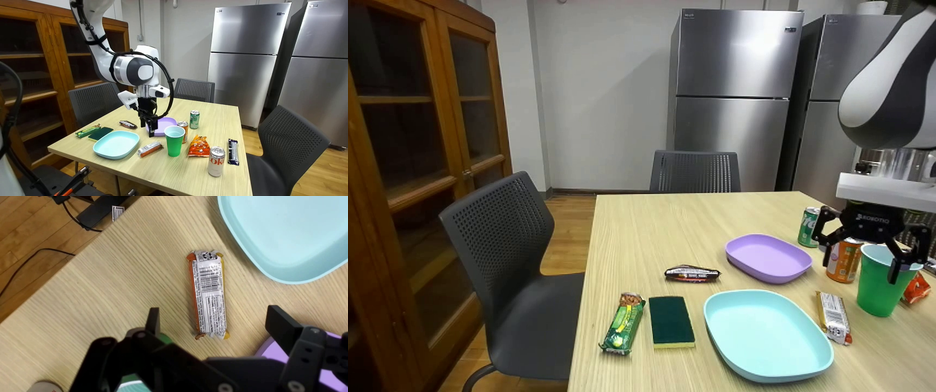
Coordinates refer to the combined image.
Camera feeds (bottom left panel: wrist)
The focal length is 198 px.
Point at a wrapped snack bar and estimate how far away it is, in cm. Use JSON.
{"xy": [211, 296], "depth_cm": 25.1}
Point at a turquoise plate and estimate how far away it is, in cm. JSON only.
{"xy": [285, 231], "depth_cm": 25.2}
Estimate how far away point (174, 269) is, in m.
0.267
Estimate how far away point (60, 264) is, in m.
1.000
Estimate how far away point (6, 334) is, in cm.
29.3
